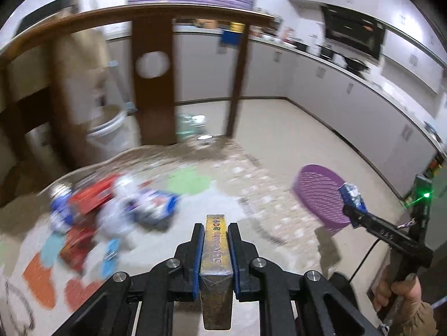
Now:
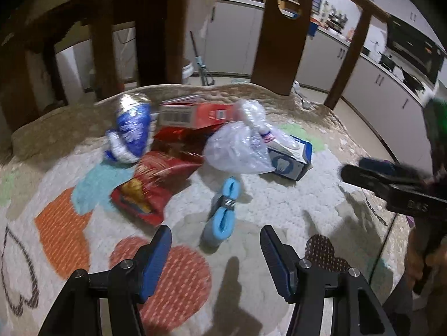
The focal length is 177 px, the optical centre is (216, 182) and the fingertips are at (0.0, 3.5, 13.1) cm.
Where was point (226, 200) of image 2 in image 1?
[108, 254]
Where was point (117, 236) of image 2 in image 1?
[65, 279]
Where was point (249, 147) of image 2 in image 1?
[118, 217]
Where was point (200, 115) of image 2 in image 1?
[90, 199]
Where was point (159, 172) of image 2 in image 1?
[75, 240]
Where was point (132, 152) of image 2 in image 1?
[66, 225]
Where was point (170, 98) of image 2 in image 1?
[82, 178]
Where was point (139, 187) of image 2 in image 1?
[69, 250]
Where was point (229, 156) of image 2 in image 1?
[109, 226]
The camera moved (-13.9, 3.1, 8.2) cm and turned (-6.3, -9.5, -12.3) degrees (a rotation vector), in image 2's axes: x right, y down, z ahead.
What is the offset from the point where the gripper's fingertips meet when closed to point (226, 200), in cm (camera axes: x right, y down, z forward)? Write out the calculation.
Same point in image 1: (108, 254)
Lens distortion: too large to triangulate
Depth by eye ≈ 14.9 cm
Right of the camera = (x - centre x) × depth / focal length = (226 - 216) × 14.9 / 177 = 0.8 cm
Down from the camera = (y - centre y) × depth / focal length = (200 - 182) × 14.9 / 177 = 1.5 cm
Offset = (right, down, depth) - fingertips = (0.8, 1.5, 14.9) - (0.0, 3.5, 13.1) = (0.8, -2.0, 1.8) cm
Between the fingers? no
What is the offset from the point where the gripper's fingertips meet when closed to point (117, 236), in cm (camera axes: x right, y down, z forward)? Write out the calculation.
Same point in image 1: (65, 279)
Lens distortion: too large to triangulate
Depth by eye ≈ 14.3 cm
Right of the camera ≈ -9.3 cm
Down from the camera ≈ 5.1 cm
Offset = (right, down, depth) - fingertips = (-9.3, 5.1, 14.3) - (0.0, 3.5, 13.1) = (-9.3, 1.6, 1.2) cm
Between the fingers? no
